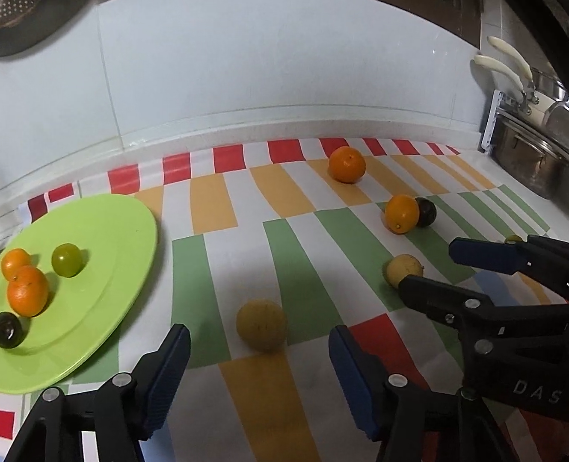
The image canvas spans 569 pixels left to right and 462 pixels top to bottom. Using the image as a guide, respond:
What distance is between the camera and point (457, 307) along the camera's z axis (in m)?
0.094

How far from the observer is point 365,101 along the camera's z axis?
1.185ft

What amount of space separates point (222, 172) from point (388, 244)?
200mm

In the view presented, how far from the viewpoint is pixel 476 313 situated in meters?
0.081

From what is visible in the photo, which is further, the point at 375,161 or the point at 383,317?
the point at 375,161

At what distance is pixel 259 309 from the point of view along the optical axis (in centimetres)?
13.0

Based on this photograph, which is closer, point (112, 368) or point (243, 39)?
point (112, 368)

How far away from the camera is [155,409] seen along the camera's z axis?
6.1 cm

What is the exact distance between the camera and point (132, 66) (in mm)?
223

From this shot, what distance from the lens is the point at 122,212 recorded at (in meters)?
0.210

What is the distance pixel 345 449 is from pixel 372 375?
0.057 meters

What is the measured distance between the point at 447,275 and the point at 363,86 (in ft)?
0.985

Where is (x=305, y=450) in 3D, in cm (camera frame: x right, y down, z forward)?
(1.3, 10.1, 9.1)

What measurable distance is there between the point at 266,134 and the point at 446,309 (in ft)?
0.971

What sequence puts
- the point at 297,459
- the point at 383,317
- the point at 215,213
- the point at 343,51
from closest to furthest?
the point at 297,459 < the point at 383,317 < the point at 215,213 < the point at 343,51

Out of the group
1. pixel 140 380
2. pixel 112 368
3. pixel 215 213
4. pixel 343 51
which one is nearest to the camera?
pixel 140 380

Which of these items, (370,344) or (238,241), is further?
(238,241)

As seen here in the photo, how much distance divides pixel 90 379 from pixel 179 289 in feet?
0.286

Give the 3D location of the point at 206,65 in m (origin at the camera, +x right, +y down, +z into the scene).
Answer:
(-0.086, -0.202, 0.260)

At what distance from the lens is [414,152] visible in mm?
383

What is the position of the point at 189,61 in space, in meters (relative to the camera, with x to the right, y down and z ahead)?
(-0.104, -0.204, 0.249)

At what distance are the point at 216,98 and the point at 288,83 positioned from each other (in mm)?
96

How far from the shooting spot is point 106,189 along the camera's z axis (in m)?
0.267
